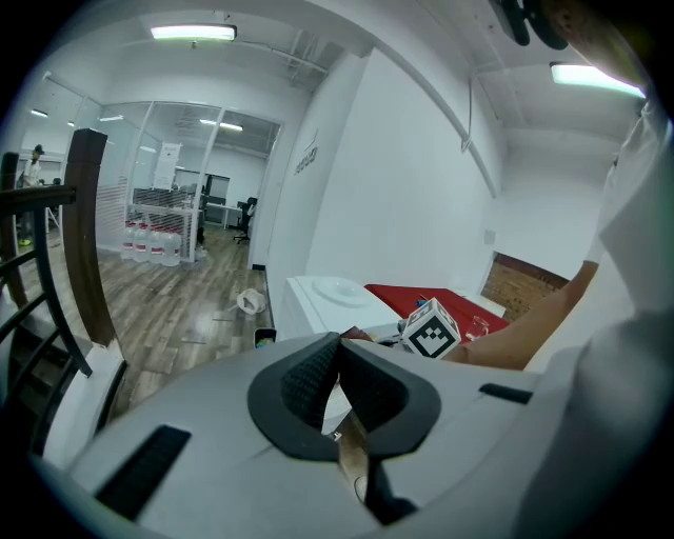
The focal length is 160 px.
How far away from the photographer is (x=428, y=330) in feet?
0.66

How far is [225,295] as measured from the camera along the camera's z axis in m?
1.55

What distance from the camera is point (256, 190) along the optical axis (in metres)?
4.67

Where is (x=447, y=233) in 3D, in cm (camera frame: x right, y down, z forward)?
(92.6, -27.5, 119.1)

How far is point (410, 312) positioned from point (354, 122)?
36.73 inches

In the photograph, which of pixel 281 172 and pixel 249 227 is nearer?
pixel 281 172

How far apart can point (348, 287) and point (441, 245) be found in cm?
113.0

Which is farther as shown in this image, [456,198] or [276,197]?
[276,197]

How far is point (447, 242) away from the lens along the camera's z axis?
4.053 feet

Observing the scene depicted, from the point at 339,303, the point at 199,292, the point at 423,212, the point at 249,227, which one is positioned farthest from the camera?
the point at 249,227

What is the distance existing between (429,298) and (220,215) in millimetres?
5995

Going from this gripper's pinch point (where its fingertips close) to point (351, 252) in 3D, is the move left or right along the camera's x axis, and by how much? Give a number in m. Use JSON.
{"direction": "right", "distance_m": 0.058}

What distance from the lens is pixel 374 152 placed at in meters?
0.67

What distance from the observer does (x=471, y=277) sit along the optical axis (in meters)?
1.82

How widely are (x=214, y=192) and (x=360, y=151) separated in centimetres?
587.7

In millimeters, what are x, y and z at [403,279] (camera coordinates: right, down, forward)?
(474, 103, 1101)

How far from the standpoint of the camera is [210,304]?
1306mm

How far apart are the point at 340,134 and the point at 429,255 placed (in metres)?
1.04

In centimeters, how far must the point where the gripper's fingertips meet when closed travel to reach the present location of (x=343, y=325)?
23.0

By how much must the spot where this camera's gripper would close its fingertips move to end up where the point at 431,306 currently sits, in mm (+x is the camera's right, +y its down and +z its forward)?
(133, 10, 107)

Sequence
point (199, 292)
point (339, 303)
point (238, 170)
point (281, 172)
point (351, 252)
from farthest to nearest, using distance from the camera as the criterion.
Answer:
point (238, 170) → point (281, 172) → point (199, 292) → point (351, 252) → point (339, 303)

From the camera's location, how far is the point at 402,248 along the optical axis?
98.7cm

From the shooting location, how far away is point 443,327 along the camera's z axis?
0.20 metres

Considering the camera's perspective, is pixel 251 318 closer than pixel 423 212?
No

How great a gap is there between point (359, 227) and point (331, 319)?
556mm

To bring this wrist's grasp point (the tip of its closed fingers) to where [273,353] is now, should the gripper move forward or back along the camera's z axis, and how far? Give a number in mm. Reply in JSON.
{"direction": "back", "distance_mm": 34}

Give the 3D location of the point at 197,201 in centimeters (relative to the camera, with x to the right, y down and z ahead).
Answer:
(-199.9, -90.7, 172.9)
